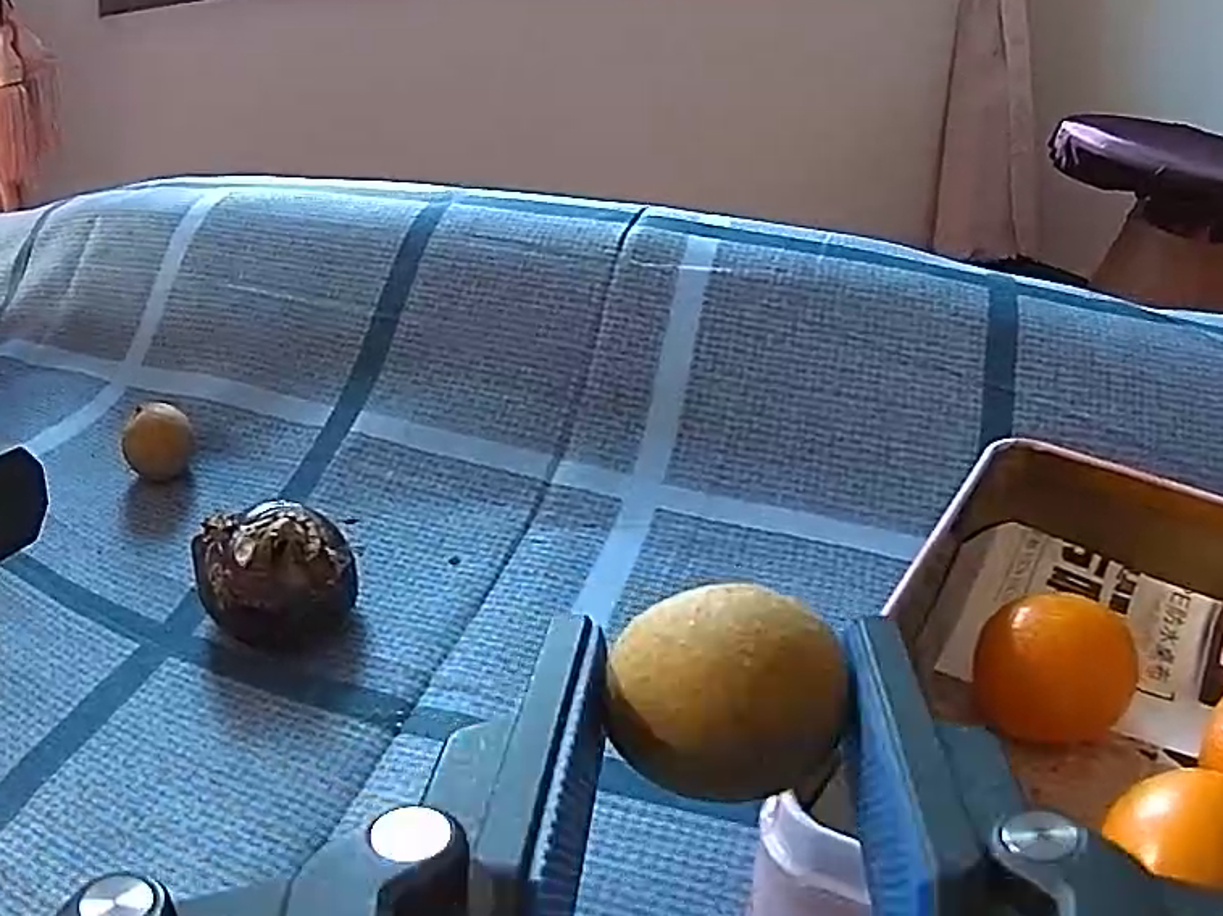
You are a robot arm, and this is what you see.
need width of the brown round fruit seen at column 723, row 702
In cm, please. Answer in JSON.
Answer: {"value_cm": 2.6}
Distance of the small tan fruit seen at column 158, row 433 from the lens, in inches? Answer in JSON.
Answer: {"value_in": 11.3}
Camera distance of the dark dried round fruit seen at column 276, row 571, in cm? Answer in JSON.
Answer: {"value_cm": 22.6}
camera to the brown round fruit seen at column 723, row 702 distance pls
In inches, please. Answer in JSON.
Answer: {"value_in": 4.0}
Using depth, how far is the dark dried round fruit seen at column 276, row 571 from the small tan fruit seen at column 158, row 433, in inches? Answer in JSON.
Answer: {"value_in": 3.9}
